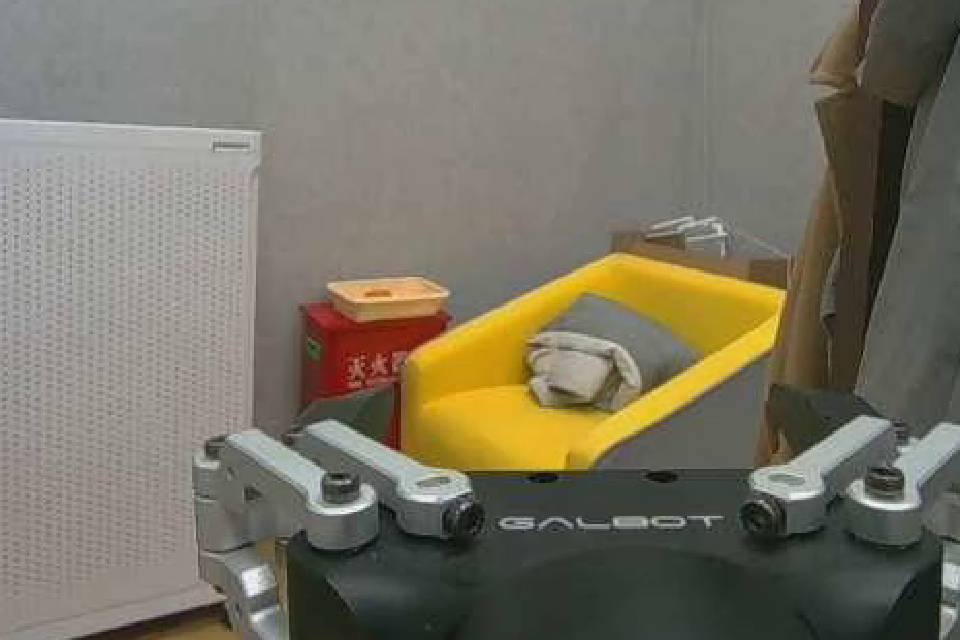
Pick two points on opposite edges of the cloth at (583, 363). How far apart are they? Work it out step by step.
True size ≈ 35.9 cm
Endpoints: (533, 395), (652, 321)
Apparent size = sqrt((652 - 533)^2 + (395 - 321)^2) = 140 px
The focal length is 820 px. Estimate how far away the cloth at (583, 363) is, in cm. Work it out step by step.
Depth = focal length * true size / apparent size = 820 * 35.9 / 140 = 210.3 cm
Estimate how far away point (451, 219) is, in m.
2.428
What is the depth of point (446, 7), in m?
2.342
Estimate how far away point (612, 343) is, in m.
2.002
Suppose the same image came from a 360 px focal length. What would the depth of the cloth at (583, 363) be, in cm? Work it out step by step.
Depth = focal length * true size / apparent size = 360 * 35.9 / 140 = 92.3 cm
